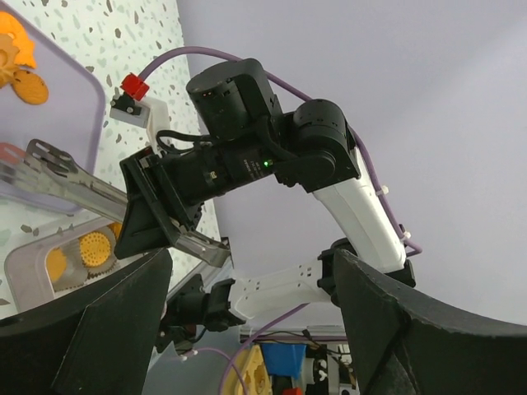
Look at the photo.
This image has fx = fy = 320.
Q1. If the robot turns its camera a little to the right, does the orange cookie at <30, 86> move toward the middle of the view?
A1. no

Q2. Which sideways error, right or left from the camera's view, does the gripper have when the round dotted cookie at <95, 247> is the reference?
A2. right

